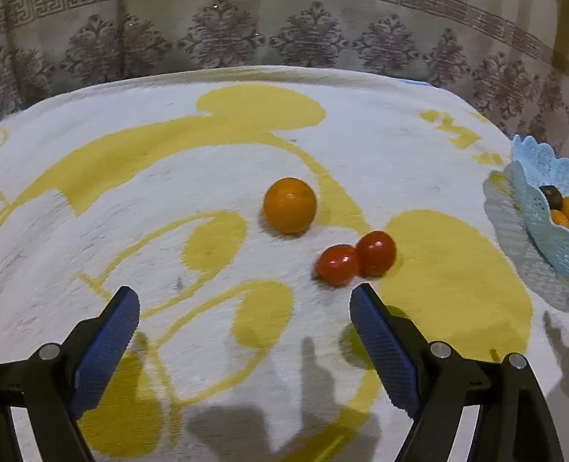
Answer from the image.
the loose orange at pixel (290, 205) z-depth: 20.2 cm.
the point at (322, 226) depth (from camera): 22.7 cm.
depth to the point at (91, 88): 32.7 cm.
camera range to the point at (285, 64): 46.7 cm.
